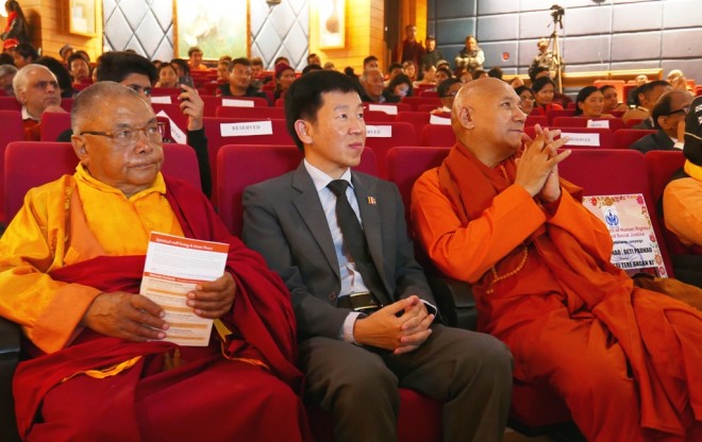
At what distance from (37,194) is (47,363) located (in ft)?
1.40

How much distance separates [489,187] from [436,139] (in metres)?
1.14

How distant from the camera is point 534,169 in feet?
5.94

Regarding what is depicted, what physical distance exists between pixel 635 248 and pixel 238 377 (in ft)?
4.58

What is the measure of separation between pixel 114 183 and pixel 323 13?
36.6ft

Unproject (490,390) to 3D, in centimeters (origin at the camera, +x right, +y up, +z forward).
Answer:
(31, -37, 146)

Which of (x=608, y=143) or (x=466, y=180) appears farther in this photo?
(x=608, y=143)

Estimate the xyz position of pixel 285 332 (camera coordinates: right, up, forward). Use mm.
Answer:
(-147, -250, 1497)

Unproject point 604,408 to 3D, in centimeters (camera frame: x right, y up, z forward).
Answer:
(57, -42, 148)

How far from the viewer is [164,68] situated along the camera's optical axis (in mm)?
6156

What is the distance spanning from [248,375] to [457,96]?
45.7 inches

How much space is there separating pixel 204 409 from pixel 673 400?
104 cm

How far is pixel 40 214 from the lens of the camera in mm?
1514

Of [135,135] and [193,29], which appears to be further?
[193,29]

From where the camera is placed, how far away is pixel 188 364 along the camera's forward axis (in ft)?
4.55

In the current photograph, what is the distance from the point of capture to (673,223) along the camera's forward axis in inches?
83.9

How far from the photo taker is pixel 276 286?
1.56 metres

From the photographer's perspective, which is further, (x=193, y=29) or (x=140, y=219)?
(x=193, y=29)

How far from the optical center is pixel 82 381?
1.28 m

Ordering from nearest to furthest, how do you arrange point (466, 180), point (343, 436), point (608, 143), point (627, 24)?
point (343, 436), point (466, 180), point (608, 143), point (627, 24)

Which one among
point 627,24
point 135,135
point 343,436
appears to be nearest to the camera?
point 343,436

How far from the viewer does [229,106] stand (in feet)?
12.2

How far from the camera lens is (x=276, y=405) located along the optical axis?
132 cm
